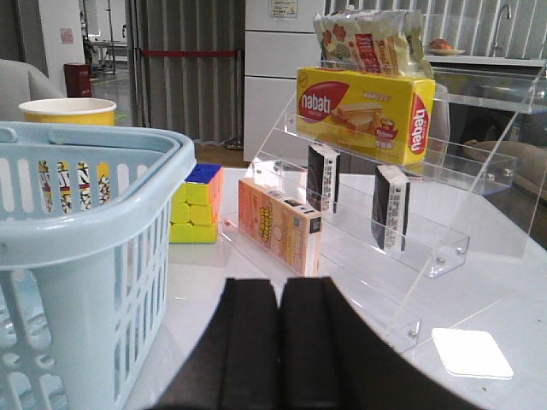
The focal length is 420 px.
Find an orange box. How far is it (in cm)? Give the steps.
Pixel: (371, 114)
Edges: (359, 150), (367, 74)
Span in the image = √((367 − 359)² + (150 − 74)²) = 76 px
Physical span ≈ 8.7 cm
Depth = focal length × physical span ÷ span in the image = 420 × 8.7 ÷ 76 = 48.1 cm
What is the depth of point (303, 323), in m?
0.09
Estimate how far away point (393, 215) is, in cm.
40.8
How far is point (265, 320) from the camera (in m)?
0.09
